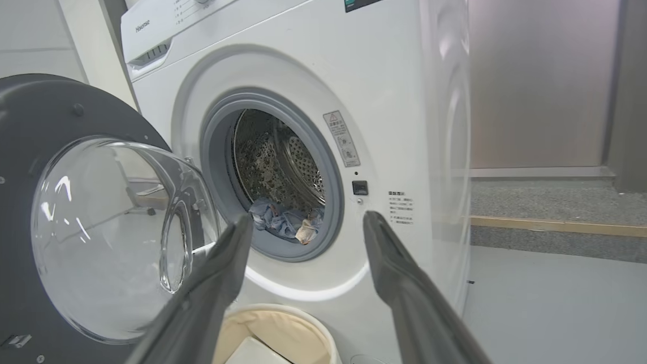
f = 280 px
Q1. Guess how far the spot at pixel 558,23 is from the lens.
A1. 90.2cm

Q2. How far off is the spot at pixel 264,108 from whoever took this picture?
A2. 44.0cm

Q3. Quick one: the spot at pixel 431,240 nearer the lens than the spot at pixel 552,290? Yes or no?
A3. yes

